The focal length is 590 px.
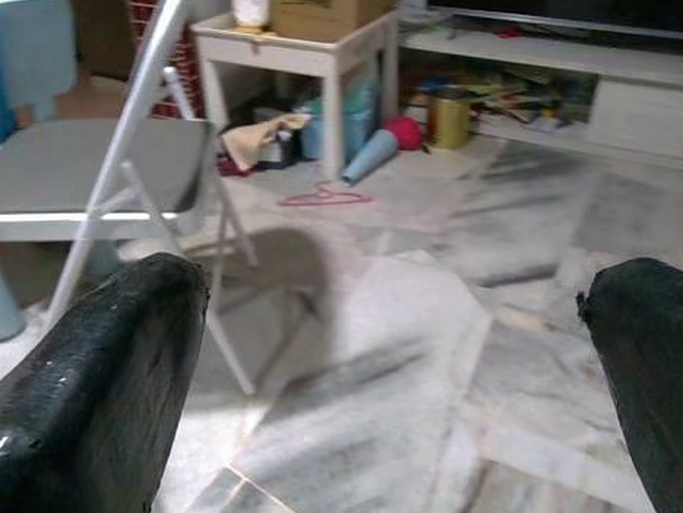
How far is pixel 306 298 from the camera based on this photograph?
1350 mm

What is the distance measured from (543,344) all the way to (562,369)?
0.07 meters

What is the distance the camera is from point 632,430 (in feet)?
0.29

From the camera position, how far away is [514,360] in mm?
1182

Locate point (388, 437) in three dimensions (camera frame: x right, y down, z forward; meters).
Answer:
(0.081, 0.318, 1.039)

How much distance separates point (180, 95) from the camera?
1.19 metres

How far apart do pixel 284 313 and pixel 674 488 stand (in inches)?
49.14

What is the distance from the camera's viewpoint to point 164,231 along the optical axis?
891 mm

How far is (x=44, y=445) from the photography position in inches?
2.24

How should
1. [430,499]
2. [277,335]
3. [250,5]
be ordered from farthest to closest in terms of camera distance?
[250,5] > [277,335] > [430,499]

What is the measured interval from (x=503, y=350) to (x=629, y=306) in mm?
1170

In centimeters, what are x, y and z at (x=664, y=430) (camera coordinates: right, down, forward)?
(4.3, 2.3, 7.8)

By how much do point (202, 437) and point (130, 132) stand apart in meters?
0.55

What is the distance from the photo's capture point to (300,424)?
106.5 centimetres

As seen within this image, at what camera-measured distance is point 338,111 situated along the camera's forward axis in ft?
5.54

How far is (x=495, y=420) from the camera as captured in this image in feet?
3.50

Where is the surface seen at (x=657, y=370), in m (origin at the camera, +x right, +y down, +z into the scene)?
(0.042, 0.015, 0.079)

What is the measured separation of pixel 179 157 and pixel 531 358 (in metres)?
0.78

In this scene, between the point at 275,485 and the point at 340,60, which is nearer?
the point at 275,485

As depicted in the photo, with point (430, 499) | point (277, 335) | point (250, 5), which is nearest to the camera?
point (430, 499)

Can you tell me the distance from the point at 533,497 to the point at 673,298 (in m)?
0.98
